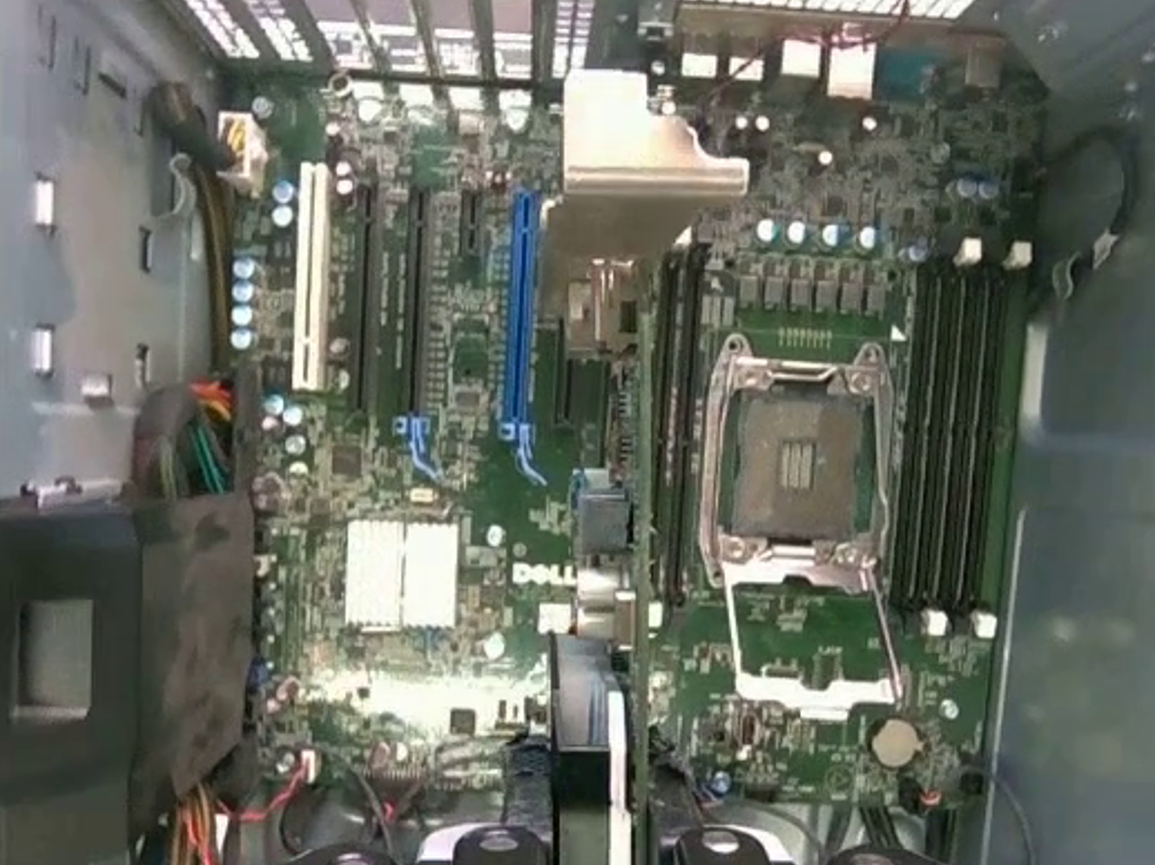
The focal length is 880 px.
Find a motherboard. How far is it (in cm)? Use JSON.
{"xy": [458, 471], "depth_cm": 35.5}
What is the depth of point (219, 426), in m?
0.327
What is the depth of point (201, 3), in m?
0.285
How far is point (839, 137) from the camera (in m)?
0.349
